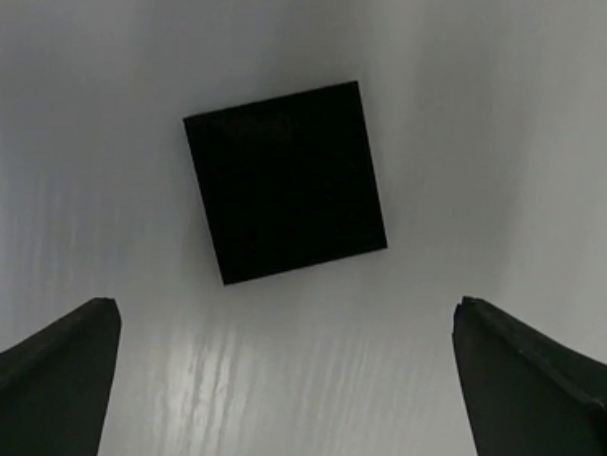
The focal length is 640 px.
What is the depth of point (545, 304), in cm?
19.6
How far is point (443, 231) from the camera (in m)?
0.188
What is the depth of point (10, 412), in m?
0.093
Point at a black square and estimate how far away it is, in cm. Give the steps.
Position in the image: (286, 169)
Edges: (270, 100), (306, 265)
Apparent span = sqrt((306 - 270)^2 + (265 - 100)^2) = 169 px
Real span ≈ 4.7 cm
Depth = focal length * real span / apparent span = 640 * 4.7 / 169 = 17.8 cm
